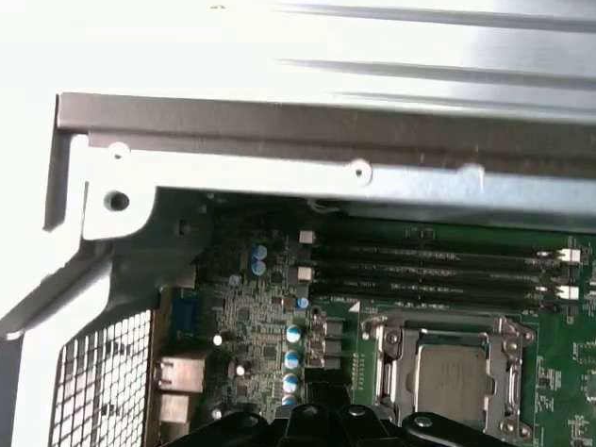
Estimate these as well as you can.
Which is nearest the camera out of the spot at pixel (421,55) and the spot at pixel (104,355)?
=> The spot at pixel (104,355)
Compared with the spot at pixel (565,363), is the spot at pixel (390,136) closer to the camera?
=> Yes
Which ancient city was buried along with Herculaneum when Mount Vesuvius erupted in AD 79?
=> Pompeii was buried by the eruption of Mount Vesuvius.
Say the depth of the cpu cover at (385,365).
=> About 21.5 cm
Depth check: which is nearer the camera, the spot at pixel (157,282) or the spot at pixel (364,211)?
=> The spot at pixel (157,282)
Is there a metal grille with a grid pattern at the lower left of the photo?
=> Yes, a metal grille with a grid pattern is visible there.
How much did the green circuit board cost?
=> Can't tell from the photo.
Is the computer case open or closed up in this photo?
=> The case is open, leaving its insides exposed.
